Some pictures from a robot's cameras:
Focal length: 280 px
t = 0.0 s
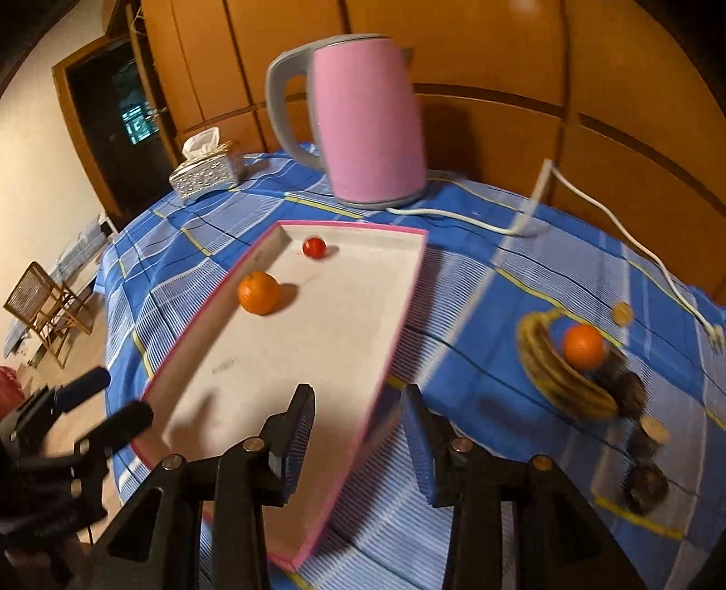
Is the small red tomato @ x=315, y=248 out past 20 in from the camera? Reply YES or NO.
NO
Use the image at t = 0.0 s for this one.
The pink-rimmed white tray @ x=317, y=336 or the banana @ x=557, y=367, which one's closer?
banana
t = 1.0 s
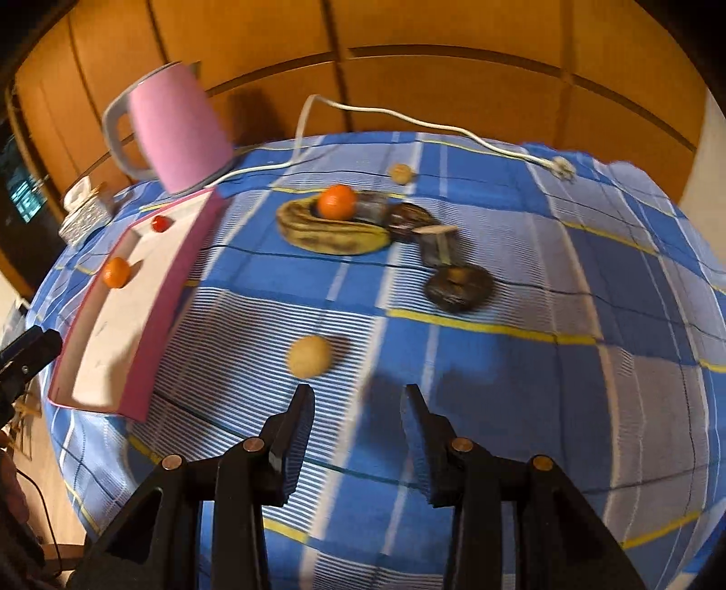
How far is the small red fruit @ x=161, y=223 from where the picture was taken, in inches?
12.3
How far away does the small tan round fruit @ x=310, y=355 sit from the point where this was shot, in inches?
6.2
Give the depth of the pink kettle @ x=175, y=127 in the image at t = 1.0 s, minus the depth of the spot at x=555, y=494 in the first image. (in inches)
9.1
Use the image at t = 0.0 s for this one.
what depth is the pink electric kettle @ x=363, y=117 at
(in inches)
10.3
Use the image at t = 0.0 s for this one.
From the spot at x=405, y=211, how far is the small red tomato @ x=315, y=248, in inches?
5.0
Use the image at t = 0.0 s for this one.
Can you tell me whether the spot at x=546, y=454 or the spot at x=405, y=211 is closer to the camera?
spot at x=546, y=454
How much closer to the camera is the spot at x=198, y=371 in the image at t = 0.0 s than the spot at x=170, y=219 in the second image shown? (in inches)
3.7
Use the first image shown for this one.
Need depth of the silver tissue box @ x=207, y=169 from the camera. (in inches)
19.7
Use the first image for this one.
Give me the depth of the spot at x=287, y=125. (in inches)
11.7
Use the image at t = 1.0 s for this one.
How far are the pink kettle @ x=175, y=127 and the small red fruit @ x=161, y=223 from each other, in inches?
6.2
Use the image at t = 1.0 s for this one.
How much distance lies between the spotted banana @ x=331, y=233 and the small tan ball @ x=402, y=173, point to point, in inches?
5.2
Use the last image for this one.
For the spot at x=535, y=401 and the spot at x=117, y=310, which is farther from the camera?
spot at x=117, y=310
